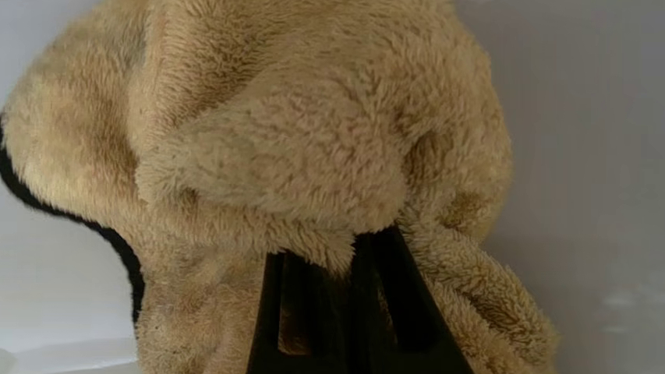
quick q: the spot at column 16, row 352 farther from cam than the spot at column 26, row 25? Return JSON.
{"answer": true}
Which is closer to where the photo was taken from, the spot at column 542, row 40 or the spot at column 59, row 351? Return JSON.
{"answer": "spot at column 542, row 40"}
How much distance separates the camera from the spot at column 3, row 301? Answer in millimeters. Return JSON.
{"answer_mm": 171}
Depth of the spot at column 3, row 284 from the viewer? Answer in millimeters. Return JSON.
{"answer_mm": 169}
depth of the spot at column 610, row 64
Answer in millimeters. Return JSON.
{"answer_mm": 152}
